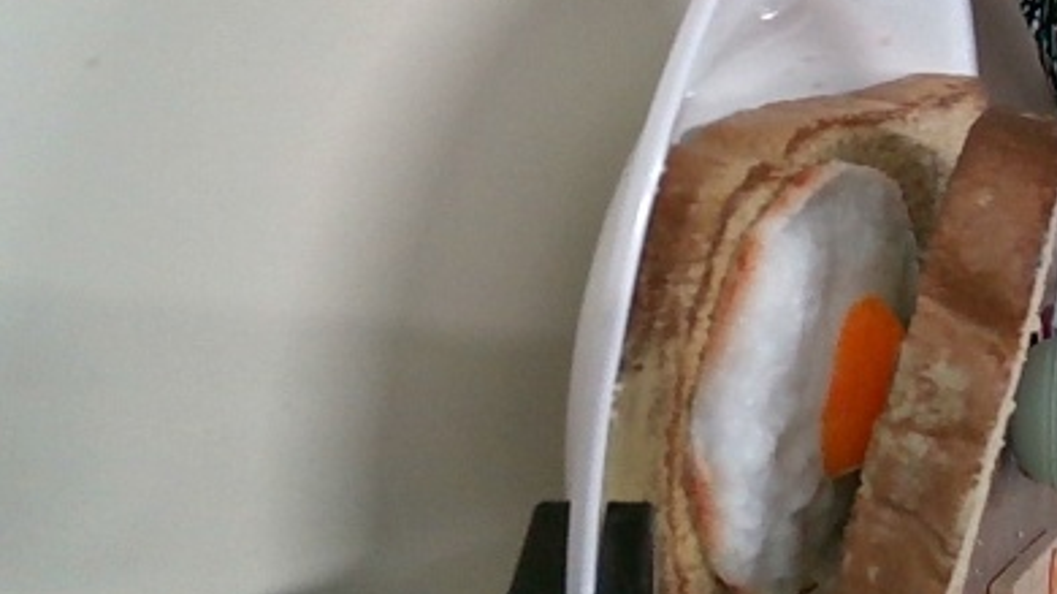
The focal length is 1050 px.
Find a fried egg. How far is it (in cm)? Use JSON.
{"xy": [800, 359], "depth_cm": 18.2}
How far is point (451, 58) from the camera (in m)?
0.18
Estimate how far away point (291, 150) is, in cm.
15.0
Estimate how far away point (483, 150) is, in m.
0.19
